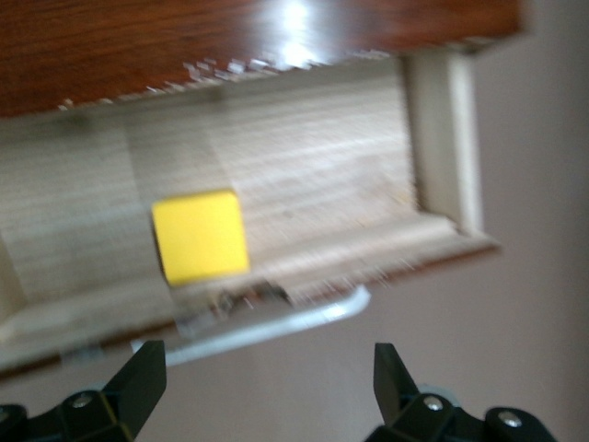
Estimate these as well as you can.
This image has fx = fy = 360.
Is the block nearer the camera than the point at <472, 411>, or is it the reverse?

The block

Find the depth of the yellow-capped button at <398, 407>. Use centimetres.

Not visible

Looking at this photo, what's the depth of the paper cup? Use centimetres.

Not in the image

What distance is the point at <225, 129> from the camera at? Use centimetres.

24.4 cm

